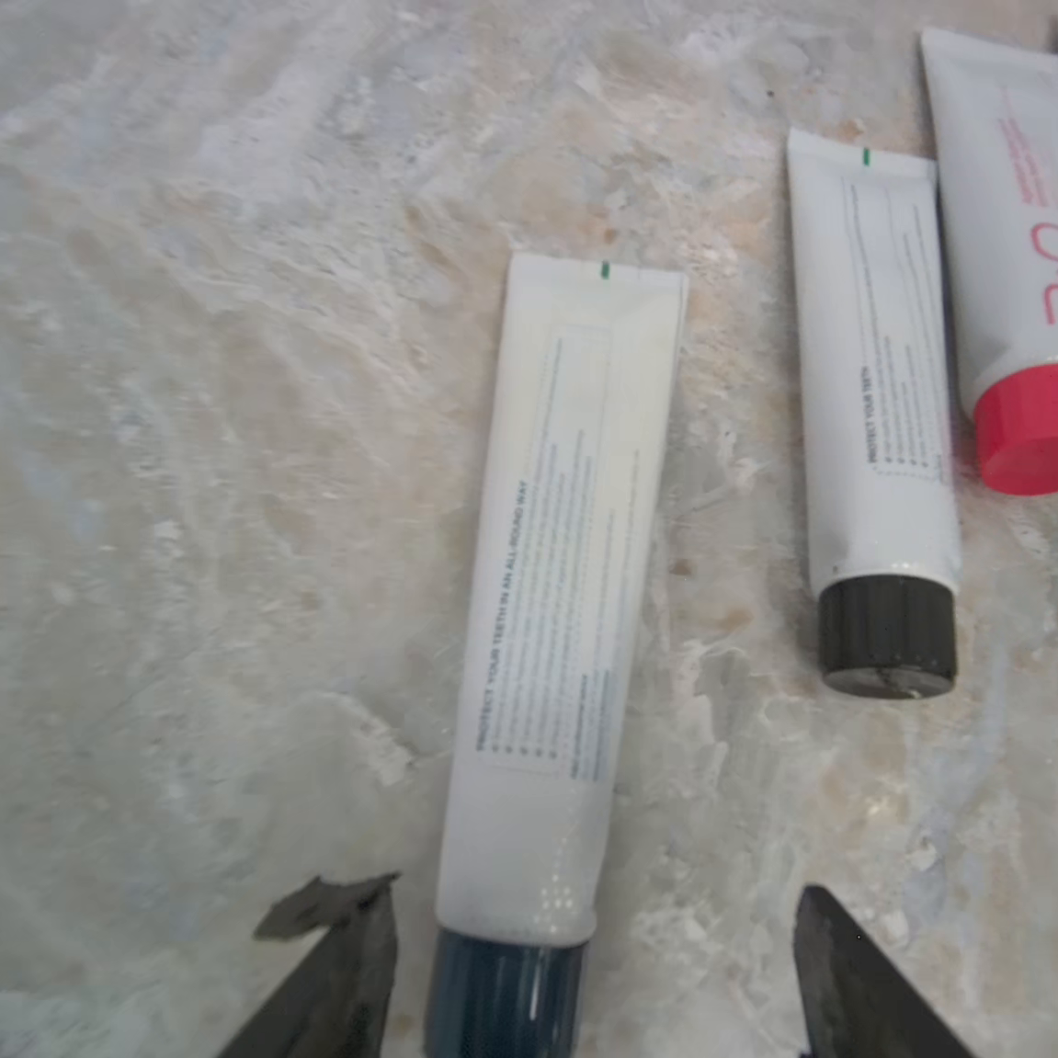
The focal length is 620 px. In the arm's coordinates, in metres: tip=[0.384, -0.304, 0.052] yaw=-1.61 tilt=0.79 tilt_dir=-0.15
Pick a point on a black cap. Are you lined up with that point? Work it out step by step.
Black cap: pixel (889, 637)
Going straight down, the gripper lands at: (589, 879)
Offset right in the picture ≈ 0.058 m
Offset up in the picture ≈ 0.041 m
Picture right, in the arm's axes = (cos(yaw), sin(yaw)) = (cos(-1.61), sin(-1.61)) = (-0.039, -0.999)
Picture up, in the arm's axes = (-sin(yaw), cos(yaw)) = (0.999, -0.039)
Move = offset right × picture right + offset up × picture up = 0.058 × (-0.039, -0.999) + 0.041 × (0.999, -0.039) = (0.039, -0.060) m
New position = tip + move = (0.384, -0.304) + (0.039, -0.060) = (0.423, -0.364) m
Distance to move = √(0.039² + (-0.060)²) = 0.072 m
Lined up (within 0.02 m)? 0.072 ≥ 0.02, so no
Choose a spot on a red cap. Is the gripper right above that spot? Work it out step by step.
Red cap: pixel (1043, 431)
Going straight down, the gripper lands at: (589, 879)
Offset right in the picture ≈ 0.102 m
Offset up in the picture ≈ 0.086 m
Picture right, in the arm's axes = (cos(yaw), sin(yaw)) = (cos(-1.61), sin(-1.61)) = (-0.039, -0.999)
Picture up, in the arm's axes = (-sin(yaw), cos(yaw)) = (0.999, -0.039)
Move = offset right × picture right + offset up × picture up = 0.102 × (-0.039, -0.999) + 0.086 × (0.999, -0.039) = (0.082, -0.105) m
New position = tip + move = (0.384, -0.304) + (0.082, -0.105) = (0.466, -0.409) m
Distance to move = √(0.082² + (-0.105)²) = 0.133 m
Lined up (within 0.02 m)? 0.133 ≥ 0.02, so no
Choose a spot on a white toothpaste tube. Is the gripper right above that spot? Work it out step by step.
White toothpaste tube: pixel (558, 573)
Going straight down, the gripper lands at: (589, 879)
Offset right in the picture ≈ -0.007 m
Offset up in the picture ≈ 0.055 m
Picture right, in the arm's axes = (cos(yaw), sin(yaw)) = (cos(-1.61), sin(-1.61)) = (-0.039, -0.999)
Picture up, in the arm's axes = (-sin(yaw), cos(yaw)) = (0.999, -0.039)
Move = offset right × picture right + offset up × picture up = -0.007 × (-0.039, -0.999) + 0.055 × (0.999, -0.039) = (0.055, 0.005) m
New position = tip + move = (0.384, -0.304) + (0.055, 0.005) = (0.439, -0.299) m
Distance to move = √(0.055² + 0.005²) = 0.055 m
Lined up (within 0.02 m)? 0.055 ≥ 0.02, so no
